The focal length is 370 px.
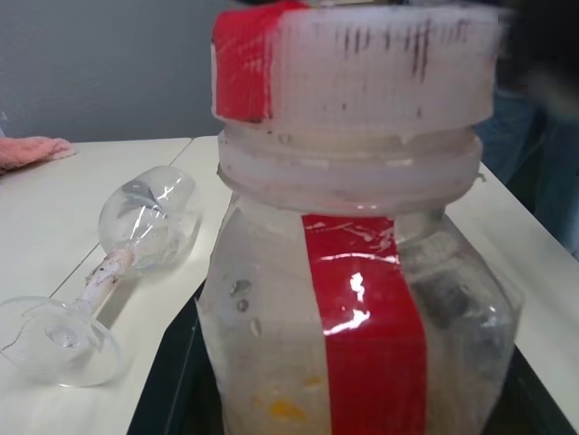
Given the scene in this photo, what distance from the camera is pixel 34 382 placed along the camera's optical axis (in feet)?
0.697

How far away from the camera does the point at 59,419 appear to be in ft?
0.632

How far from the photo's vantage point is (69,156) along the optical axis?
59.0 cm

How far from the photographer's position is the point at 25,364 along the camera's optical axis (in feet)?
0.728

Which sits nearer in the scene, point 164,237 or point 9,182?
point 164,237

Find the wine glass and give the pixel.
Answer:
(94, 285)

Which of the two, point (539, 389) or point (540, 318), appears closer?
point (539, 389)

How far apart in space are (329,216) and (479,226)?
31.5 centimetres

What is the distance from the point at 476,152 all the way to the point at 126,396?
0.214 m

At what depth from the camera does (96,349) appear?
0.747 ft

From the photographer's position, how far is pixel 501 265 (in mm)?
279

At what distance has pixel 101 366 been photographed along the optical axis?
0.217m

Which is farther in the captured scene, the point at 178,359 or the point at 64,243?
the point at 64,243

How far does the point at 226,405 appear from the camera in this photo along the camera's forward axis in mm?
62

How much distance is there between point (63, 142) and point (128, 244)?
0.430 meters

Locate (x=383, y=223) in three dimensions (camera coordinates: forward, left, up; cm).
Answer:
(6.0, -1.5, -0.1)

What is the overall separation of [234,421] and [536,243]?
320 millimetres

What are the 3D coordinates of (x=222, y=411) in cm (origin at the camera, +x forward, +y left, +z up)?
(6.2, 1.2, -3.3)
